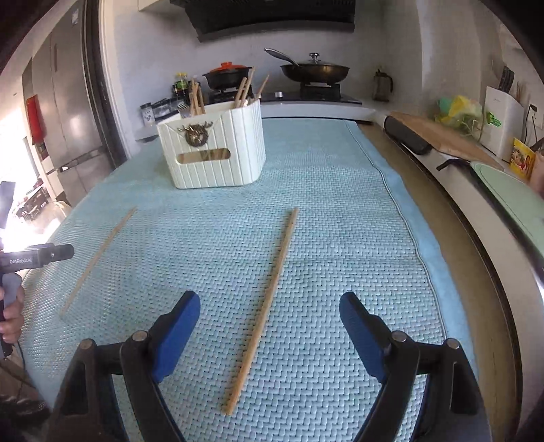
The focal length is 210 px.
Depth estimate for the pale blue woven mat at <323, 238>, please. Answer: approximately 23 centimeters
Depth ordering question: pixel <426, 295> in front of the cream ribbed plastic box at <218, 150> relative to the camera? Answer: yep
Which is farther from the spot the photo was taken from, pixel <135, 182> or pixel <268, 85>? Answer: pixel <268, 85>
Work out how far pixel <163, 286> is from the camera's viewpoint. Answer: approximately 20 centimeters
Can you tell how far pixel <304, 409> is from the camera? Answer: approximately 11 centimeters
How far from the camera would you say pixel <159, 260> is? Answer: approximately 22 centimeters
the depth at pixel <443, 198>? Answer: approximately 27 centimeters
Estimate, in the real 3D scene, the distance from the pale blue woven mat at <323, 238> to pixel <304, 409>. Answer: approximately 17 centimeters
